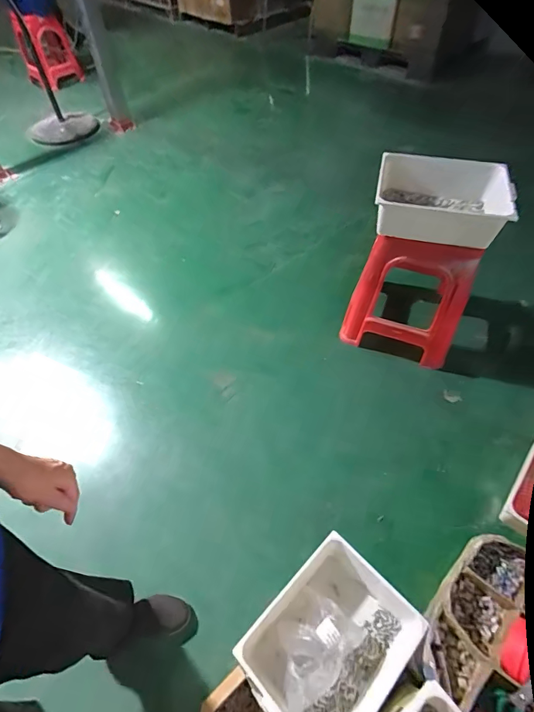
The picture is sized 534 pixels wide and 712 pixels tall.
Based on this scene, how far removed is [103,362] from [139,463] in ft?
1.43

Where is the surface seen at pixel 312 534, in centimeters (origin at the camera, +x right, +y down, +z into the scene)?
(13.5, 53.0, 113.4)

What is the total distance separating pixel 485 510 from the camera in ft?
3.63

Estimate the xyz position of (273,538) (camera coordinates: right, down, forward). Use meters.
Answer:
(0.018, 0.539, 1.127)

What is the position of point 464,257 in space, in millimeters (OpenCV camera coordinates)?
(600, -298, 1161)

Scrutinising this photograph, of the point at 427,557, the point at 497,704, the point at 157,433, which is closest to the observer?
the point at 497,704

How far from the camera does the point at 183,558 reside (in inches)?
42.65

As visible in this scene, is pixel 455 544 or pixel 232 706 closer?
pixel 232 706

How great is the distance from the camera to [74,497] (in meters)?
0.52

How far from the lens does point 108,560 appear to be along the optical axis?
1062 mm

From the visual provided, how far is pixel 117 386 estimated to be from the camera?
4.615 feet

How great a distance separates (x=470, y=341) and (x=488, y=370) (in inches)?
5.95

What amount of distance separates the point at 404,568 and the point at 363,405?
1.712ft

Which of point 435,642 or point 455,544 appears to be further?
point 455,544

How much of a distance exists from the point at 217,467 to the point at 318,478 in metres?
0.34

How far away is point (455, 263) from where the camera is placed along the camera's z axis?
3.891ft

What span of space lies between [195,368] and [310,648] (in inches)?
37.14

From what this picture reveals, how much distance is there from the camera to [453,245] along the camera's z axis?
1.14m

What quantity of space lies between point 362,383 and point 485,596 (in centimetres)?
70.8

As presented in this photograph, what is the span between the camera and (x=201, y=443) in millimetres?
1325

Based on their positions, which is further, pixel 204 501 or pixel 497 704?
pixel 204 501

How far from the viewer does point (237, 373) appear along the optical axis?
145.0 centimetres

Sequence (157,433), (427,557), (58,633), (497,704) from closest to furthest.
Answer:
(58,633)
(497,704)
(427,557)
(157,433)
